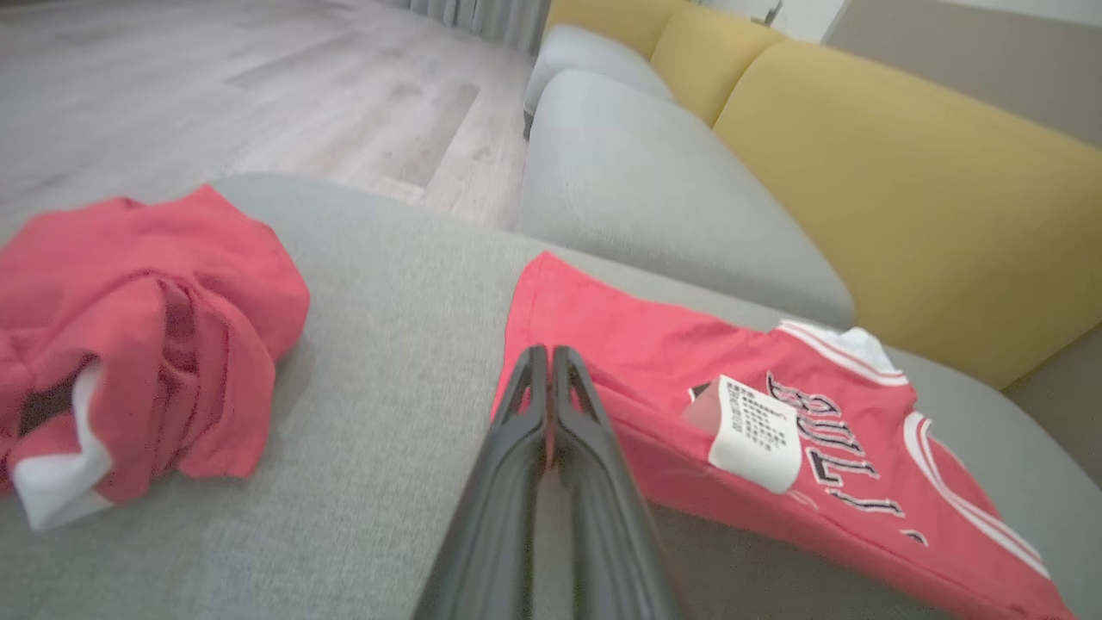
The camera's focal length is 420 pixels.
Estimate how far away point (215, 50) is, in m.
1.442
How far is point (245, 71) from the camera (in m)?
1.391
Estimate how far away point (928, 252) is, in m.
0.663
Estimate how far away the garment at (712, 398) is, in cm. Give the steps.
Actual span ~ 40.2 cm
Endpoints: (507, 321), (993, 505)
Span in the image = sqrt((993 - 507)**2 + (505 - 321)**2) = 520 px
Distance from the camera = focal length * actual span / span in the image = 420 * 40.2 / 520 = 32.5 cm
